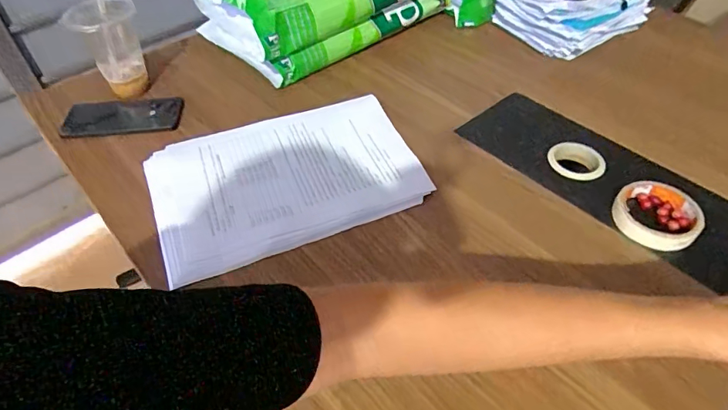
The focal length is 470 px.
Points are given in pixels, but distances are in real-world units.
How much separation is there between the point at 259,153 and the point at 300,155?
5.5cm

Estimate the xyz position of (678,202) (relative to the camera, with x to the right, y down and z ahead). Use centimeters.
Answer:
(36.0, -0.3, 54.0)

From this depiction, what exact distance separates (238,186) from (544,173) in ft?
1.305

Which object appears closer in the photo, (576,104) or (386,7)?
(576,104)

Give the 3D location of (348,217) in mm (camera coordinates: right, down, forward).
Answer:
(-17, 14, 534)

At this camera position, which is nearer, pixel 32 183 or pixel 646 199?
pixel 646 199

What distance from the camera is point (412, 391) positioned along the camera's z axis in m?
0.403

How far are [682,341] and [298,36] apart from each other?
0.585 m

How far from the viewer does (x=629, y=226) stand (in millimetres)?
526

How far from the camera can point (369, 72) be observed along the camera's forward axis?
737mm

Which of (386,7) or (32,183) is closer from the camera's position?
(386,7)

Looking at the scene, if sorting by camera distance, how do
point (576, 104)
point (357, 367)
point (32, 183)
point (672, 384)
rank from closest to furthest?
point (357, 367), point (672, 384), point (576, 104), point (32, 183)

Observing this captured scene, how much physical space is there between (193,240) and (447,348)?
0.321 meters

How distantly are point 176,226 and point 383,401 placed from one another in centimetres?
28.9

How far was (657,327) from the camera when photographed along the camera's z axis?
0.304 meters

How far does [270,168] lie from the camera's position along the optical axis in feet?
1.908

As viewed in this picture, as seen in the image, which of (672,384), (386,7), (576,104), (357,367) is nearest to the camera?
(357,367)

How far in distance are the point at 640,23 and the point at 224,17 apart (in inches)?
27.58

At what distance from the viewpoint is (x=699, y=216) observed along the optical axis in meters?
0.520

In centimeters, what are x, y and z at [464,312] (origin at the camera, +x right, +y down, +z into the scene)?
(6.5, 7.0, 30.6)

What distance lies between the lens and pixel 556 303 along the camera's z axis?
0.309 metres

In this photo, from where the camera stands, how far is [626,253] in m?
0.520

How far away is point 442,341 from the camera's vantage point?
30.7cm
